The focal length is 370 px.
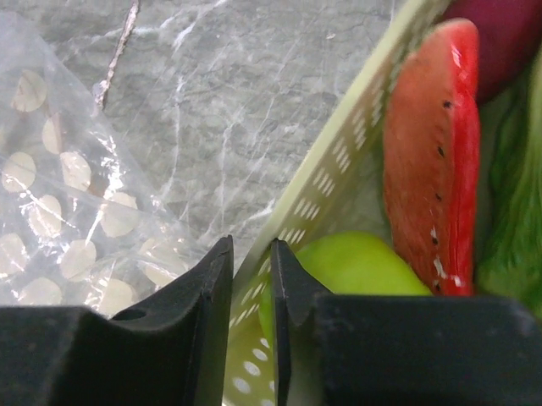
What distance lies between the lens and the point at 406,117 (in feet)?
0.540

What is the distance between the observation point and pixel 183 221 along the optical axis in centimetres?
23.7

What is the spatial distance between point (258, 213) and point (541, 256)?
0.143 m

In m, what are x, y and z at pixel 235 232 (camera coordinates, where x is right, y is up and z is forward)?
(-0.022, -0.018, 0.230)

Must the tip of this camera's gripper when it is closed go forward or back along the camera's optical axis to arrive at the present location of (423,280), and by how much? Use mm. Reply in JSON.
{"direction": "forward", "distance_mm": 19}

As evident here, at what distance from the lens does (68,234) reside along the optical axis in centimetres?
25.1

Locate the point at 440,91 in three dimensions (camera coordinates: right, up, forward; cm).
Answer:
(6.7, 4.4, 14.4)

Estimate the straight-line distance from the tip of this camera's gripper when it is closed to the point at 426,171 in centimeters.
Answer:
8.0

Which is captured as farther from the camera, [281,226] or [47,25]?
[47,25]

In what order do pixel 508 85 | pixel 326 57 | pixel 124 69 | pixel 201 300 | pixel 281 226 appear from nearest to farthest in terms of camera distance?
pixel 201 300 < pixel 281 226 < pixel 508 85 < pixel 326 57 < pixel 124 69

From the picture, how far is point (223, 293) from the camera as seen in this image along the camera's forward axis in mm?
102

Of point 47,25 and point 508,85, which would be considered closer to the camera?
point 508,85

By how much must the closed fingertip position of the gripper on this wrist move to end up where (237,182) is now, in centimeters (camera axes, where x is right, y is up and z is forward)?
(-1.4, 3.1, 8.3)

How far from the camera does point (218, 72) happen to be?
238mm

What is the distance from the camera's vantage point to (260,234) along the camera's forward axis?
14.4 cm

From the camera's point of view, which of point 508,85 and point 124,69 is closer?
point 508,85

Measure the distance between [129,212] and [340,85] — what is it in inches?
6.25

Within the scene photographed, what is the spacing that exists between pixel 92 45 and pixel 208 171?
0.417 ft

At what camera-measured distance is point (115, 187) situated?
0.247 meters

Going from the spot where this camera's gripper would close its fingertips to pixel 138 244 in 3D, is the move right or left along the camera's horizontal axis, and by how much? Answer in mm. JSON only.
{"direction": "left", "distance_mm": 81}

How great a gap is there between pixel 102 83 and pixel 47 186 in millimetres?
83

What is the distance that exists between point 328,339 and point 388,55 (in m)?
0.146

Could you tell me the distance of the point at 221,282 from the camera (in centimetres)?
10.2

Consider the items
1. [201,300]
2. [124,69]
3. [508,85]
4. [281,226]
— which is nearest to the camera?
[201,300]

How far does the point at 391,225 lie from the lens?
19.0 cm

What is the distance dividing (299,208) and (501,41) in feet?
0.381

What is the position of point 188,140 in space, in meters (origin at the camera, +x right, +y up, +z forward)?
(-0.054, 0.041, 0.239)
